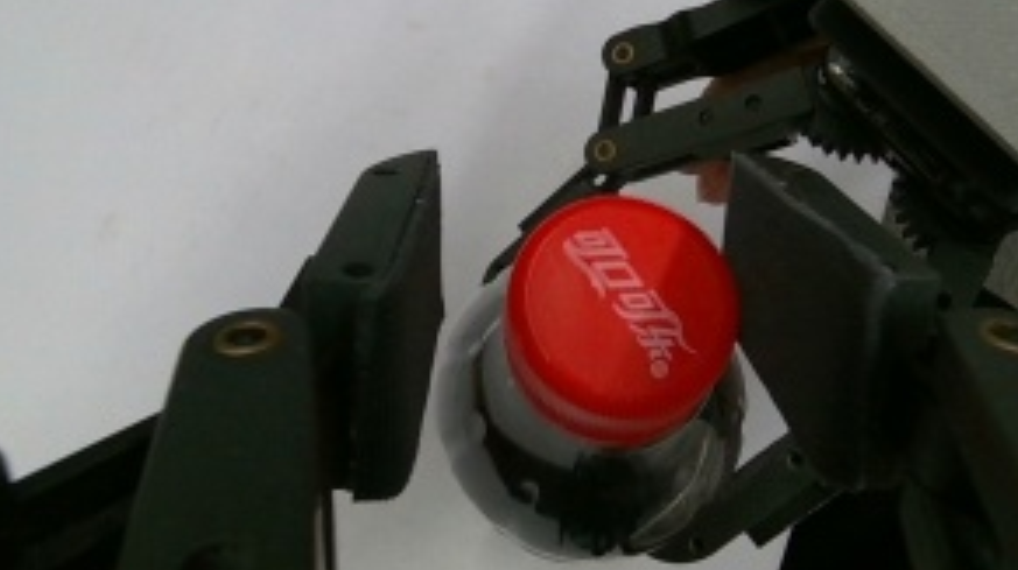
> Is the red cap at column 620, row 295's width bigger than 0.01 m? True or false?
True
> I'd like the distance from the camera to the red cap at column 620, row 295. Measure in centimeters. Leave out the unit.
9.3
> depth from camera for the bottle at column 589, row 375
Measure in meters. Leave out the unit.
0.089
